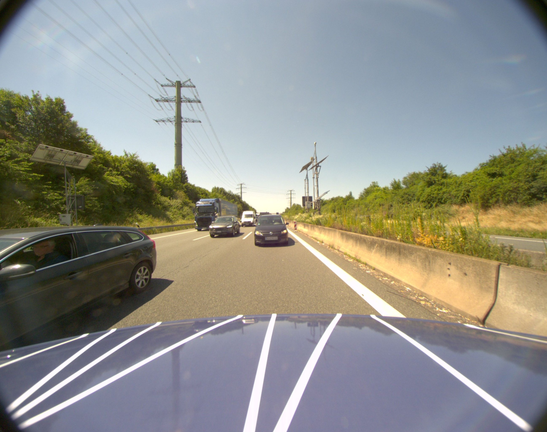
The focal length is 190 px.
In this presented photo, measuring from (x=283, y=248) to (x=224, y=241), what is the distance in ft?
17.5

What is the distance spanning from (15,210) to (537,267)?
81.3 ft

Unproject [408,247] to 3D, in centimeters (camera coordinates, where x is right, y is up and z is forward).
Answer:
(328, -71, 471)

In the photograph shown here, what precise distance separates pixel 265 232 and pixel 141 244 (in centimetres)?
572

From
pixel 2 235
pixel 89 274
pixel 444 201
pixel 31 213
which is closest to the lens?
pixel 89 274

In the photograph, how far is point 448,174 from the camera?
111 ft

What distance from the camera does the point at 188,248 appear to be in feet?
34.6

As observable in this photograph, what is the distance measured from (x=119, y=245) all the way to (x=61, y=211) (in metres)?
19.3

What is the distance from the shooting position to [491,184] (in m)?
23.7

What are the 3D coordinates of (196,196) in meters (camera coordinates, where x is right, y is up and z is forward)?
(-24.39, 6.91, 60.22)

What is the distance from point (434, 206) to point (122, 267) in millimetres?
39966

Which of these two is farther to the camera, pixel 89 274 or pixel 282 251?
pixel 282 251

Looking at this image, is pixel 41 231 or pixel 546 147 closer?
pixel 41 231

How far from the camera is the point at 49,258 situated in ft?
9.27

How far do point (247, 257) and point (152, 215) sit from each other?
26.9 metres

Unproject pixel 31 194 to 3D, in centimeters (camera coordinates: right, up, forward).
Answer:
(-1845, 179, 1460)

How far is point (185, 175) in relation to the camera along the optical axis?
56177 mm

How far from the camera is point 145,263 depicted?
415cm

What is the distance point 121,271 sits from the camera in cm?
351

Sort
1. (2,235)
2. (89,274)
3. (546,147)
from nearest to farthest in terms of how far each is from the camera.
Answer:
(89,274), (2,235), (546,147)

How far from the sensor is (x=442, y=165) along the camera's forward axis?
33287mm

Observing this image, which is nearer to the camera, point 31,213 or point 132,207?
point 31,213

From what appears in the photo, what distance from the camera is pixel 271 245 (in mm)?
10721
